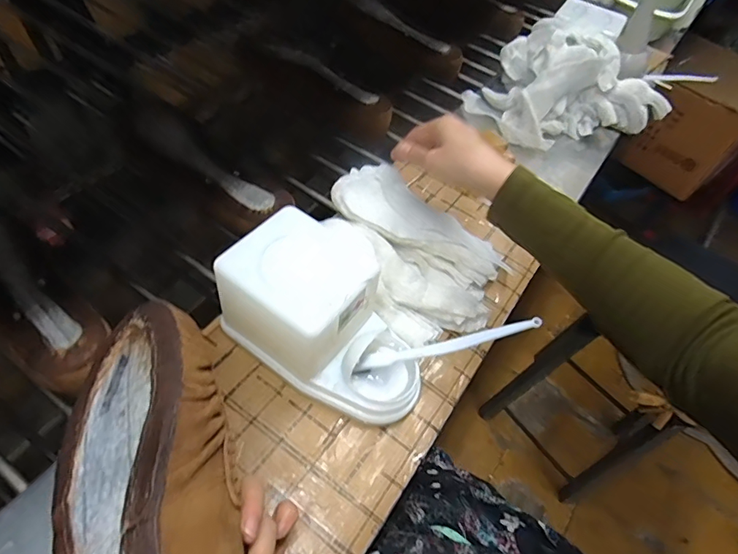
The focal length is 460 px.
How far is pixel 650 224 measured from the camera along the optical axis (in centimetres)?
192.3

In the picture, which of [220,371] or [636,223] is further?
[636,223]

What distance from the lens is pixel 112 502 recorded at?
0.251 metres

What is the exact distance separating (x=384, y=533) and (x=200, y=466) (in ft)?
0.828

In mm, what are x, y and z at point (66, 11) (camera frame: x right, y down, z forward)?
(-571, -501, 876)

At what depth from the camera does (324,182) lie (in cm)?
70.1

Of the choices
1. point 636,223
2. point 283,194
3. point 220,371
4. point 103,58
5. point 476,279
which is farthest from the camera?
point 636,223

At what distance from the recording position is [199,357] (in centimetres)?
30.0

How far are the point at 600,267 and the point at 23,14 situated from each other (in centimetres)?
106.0

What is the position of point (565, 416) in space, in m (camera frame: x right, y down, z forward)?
(0.560, 0.399, 1.325)

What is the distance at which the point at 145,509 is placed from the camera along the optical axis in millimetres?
240

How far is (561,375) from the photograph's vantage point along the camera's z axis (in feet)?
4.471

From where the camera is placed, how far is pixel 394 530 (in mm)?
441

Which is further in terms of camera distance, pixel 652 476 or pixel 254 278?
pixel 652 476

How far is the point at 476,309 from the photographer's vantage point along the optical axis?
0.461 metres

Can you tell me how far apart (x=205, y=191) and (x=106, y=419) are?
1.081ft

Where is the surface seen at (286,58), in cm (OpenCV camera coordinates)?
(-12.8, -34.1, 72.6)

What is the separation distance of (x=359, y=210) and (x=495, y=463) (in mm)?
982

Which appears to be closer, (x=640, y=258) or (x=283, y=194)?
(x=640, y=258)

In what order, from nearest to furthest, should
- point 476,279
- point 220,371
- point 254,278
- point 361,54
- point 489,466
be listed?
point 254,278 < point 220,371 < point 476,279 < point 361,54 < point 489,466

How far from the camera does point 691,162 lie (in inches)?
50.51

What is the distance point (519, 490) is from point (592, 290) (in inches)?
37.96

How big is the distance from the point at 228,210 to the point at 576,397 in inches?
46.80
